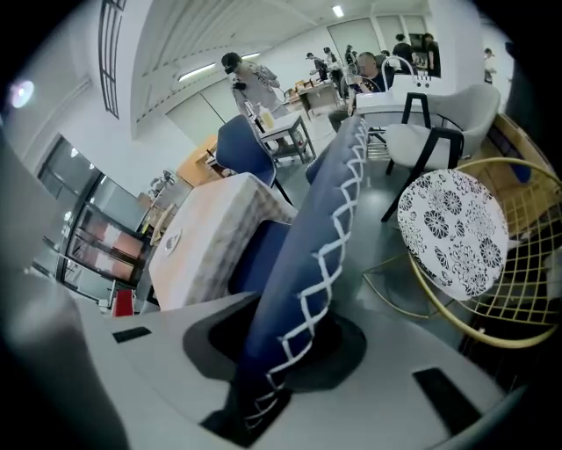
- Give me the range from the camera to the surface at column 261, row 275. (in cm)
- Approx. 50.1 centimeters
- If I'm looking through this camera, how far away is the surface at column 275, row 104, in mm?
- Approx. 1159 millimeters
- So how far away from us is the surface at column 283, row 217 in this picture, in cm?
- Approx. 66.3 centimeters
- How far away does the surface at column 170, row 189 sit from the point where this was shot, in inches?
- Approx. 117.4 inches
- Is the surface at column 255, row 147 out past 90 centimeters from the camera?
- No
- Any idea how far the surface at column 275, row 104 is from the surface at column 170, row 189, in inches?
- Approx. 134.7 inches
